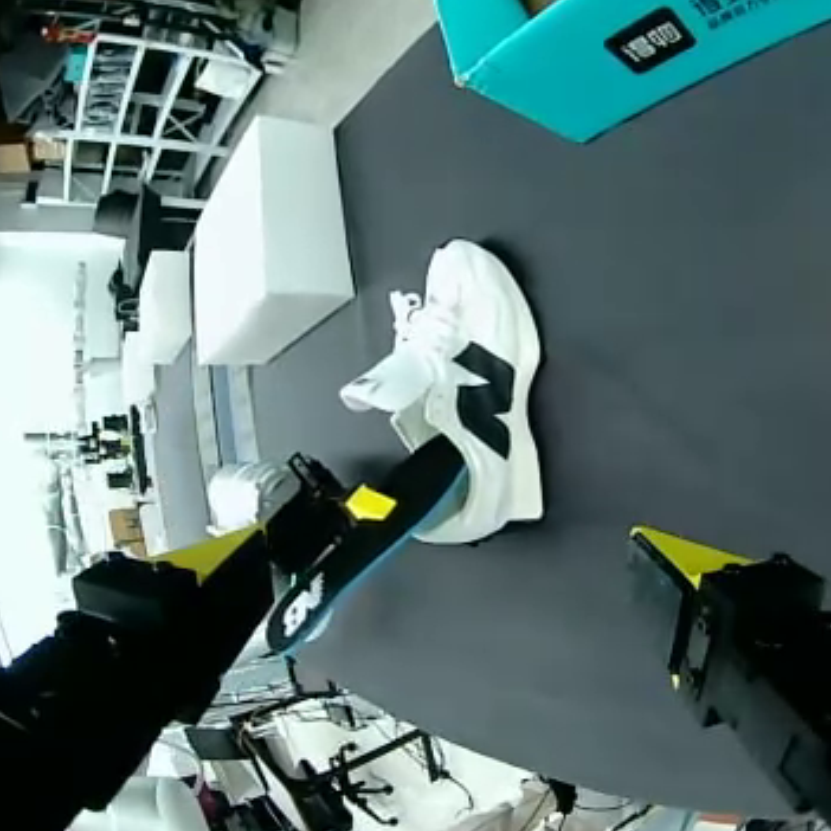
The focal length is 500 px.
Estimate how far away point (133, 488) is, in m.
3.38
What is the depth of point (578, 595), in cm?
42.6
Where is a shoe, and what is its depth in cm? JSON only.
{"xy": [453, 377], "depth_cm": 43.1}
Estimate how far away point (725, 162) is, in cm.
32.1
